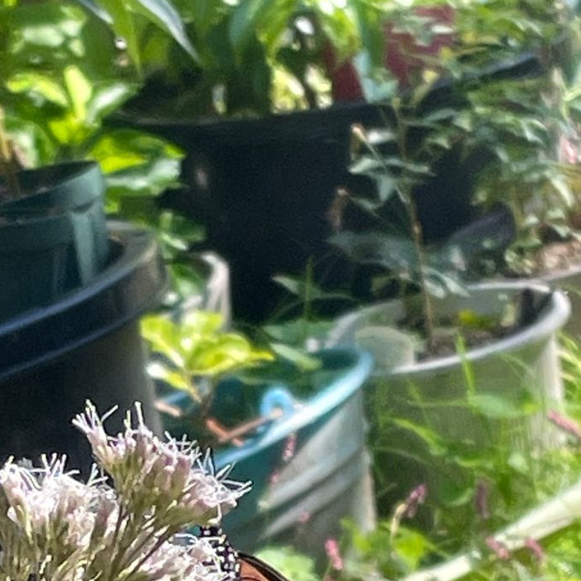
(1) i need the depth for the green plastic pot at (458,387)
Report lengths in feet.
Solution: 6.9
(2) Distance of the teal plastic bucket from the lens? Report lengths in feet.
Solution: 5.8
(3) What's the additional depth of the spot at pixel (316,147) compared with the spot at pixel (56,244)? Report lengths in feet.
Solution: 3.0
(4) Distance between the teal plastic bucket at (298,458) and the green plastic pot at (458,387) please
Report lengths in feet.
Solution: 1.3
